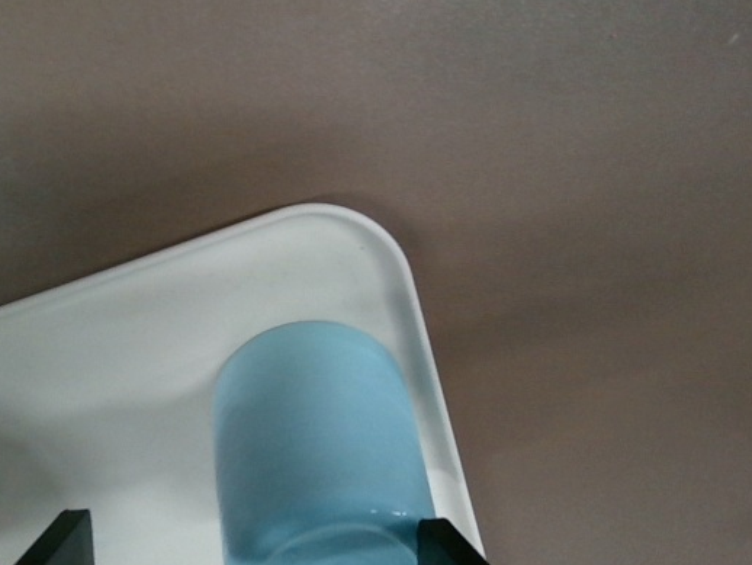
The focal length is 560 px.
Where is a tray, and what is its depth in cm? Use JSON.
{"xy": [45, 404], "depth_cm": 20.9}
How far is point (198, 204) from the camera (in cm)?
18.7
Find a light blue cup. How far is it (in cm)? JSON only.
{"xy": [323, 477], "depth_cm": 14.2}
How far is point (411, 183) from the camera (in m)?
0.189
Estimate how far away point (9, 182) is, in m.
0.180
